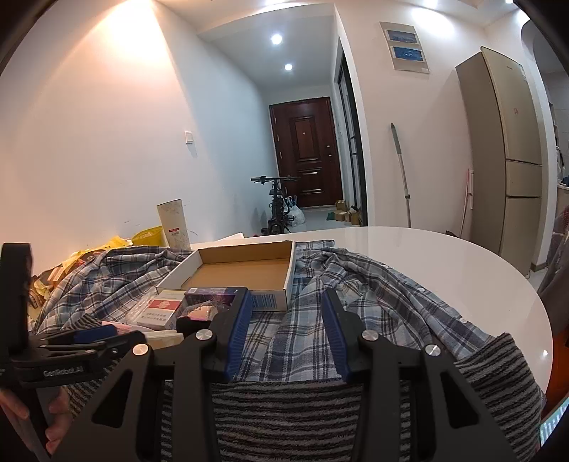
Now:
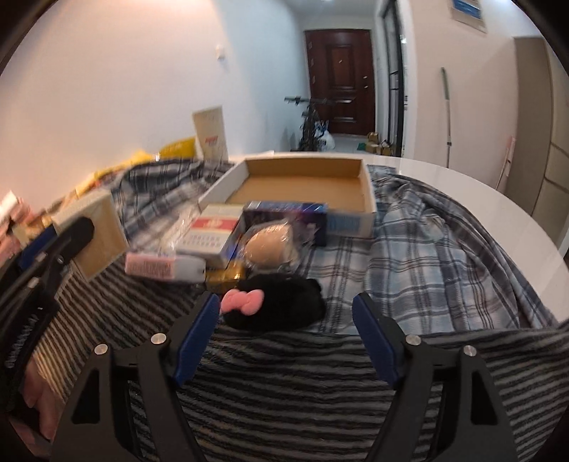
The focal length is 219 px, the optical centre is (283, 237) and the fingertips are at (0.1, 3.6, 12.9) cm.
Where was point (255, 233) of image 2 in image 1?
[190, 311]
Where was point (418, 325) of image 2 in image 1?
[310, 376]
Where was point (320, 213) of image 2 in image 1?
[237, 295]
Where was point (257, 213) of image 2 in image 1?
[195, 296]
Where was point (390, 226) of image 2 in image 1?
[303, 298]
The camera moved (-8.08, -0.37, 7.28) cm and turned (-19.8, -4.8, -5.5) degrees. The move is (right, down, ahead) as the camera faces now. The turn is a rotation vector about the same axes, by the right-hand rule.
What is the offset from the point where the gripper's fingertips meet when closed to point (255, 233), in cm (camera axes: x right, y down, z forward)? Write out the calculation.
In image 1: (190, 311)
Lens distortion: too large to triangulate
Estimated depth: about 22.6 cm
Right of the camera = (x - centre x) * depth / focal length = (255 - 283) * 22.6 / 219 = -2.9 cm
Down from the camera = (y - centre y) * depth / focal length = (233 - 237) * 22.6 / 219 = -0.4 cm
From the fingertips = (right, down, depth) - fingertips = (-2.9, -0.4, 22.6) - (0.1, 3.6, 12.9) = (-3.0, -4.0, 9.7) cm
Between the fingers? no
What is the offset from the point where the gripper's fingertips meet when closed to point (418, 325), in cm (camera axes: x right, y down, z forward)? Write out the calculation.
In image 1: (310, 376)
Lens distortion: too large to triangulate
Estimated depth: about 15.0 cm
Right of the camera: about 11.6 cm
Down from the camera: about 7.6 cm
From the fingertips = (right, down, depth) - fingertips = (11.6, 7.6, 15.0) - (0.1, 3.6, 12.9) = (11.5, 4.0, 2.1) cm
Between the fingers? no
